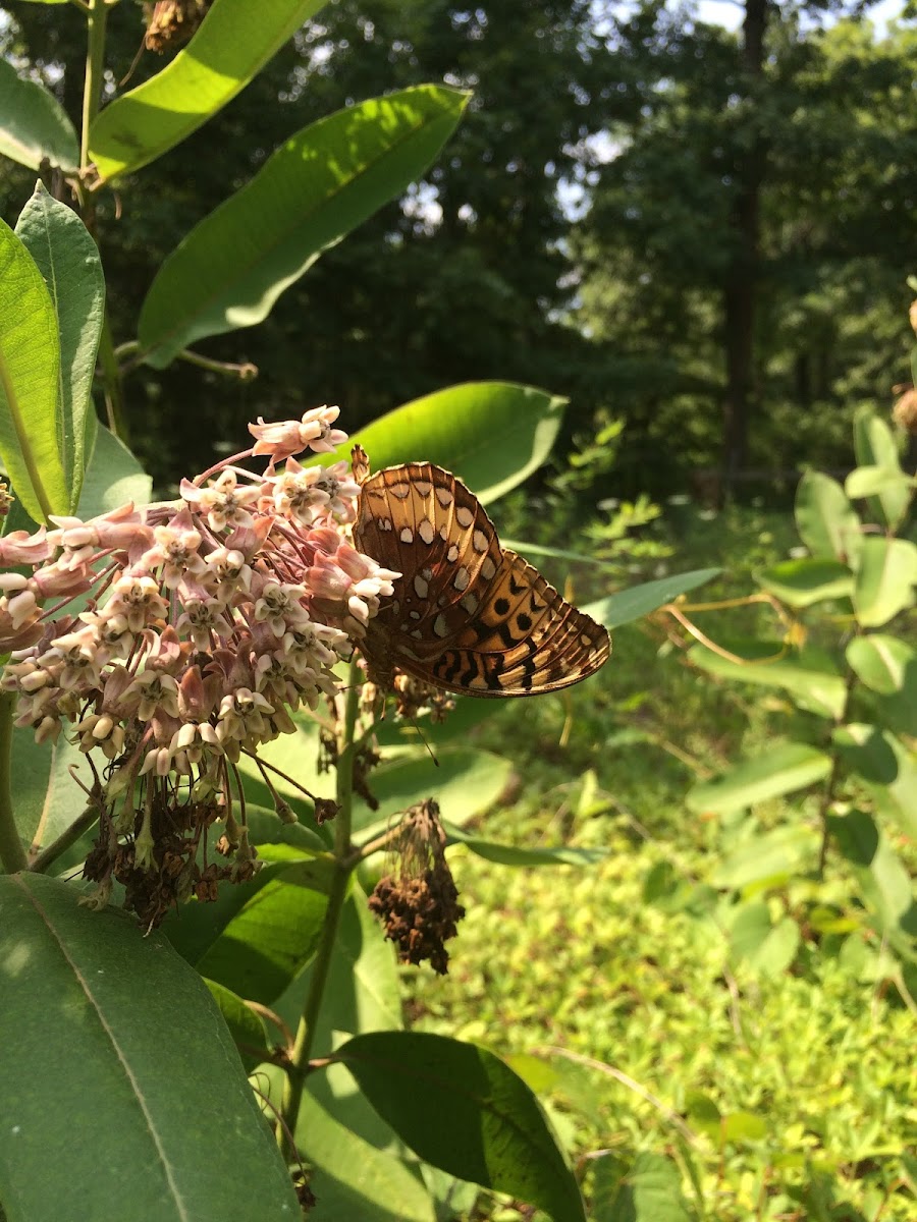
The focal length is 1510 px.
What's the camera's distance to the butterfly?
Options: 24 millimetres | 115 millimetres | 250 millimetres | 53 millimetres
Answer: 250 millimetres
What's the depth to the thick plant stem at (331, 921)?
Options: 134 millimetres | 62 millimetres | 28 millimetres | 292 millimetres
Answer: 292 millimetres
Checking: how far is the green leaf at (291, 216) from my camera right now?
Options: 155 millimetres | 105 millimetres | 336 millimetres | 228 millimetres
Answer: 336 millimetres
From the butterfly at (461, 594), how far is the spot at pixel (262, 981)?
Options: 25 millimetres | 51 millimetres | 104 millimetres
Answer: 104 millimetres
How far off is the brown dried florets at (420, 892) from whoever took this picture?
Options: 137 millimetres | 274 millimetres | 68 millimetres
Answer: 274 millimetres
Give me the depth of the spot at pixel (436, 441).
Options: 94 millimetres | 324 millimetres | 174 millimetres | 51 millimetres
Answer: 324 millimetres
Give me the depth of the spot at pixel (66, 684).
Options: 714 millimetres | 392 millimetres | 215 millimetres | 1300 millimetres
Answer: 215 millimetres
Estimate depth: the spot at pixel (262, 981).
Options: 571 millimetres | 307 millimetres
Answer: 307 millimetres
